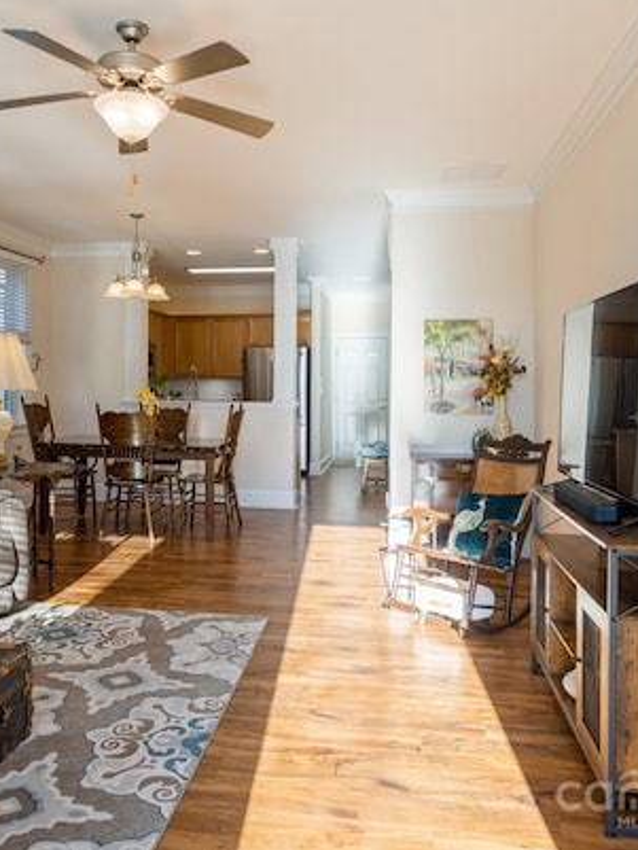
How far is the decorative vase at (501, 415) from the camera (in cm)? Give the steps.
Edges: (496, 398), (503, 439)
Real size ≈ 29.9 cm
Apparent size = √((503 − 496)² + (439 − 398)²) = 42 px
Focal length ≈ 710 px
Depth = focal length × real size ÷ apparent size = 710 × 29.9 ÷ 42 = 505.5 cm
